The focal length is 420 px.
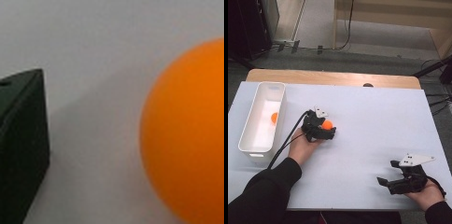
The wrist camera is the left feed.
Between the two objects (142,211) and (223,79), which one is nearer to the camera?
(223,79)

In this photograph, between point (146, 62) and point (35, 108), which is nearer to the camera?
point (35, 108)

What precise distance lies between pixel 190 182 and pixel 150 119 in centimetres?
1.4

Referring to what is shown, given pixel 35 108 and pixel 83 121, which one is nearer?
pixel 35 108

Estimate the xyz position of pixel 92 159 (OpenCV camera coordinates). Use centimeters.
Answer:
(-0.4, 1.2, 10.4)

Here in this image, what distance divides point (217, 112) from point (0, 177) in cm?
3.7

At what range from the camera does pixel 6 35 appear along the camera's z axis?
123 mm

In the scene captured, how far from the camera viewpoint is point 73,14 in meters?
0.124

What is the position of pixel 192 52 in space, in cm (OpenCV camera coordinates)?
(1.6, -1.1, 7.9)

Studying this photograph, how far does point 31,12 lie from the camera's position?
126 mm

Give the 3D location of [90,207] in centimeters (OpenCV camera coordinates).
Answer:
(-0.5, 2.2, 9.9)

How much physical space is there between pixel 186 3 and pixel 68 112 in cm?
4.9

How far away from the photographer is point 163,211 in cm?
9.7

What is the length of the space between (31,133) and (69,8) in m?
0.055

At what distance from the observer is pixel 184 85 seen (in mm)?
74

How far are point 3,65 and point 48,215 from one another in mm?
44

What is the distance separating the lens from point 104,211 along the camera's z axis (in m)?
0.099

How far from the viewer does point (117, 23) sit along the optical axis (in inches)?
4.77

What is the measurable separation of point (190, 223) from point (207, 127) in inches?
0.80

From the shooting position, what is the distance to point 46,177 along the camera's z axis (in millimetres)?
104

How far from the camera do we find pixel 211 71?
7.2cm
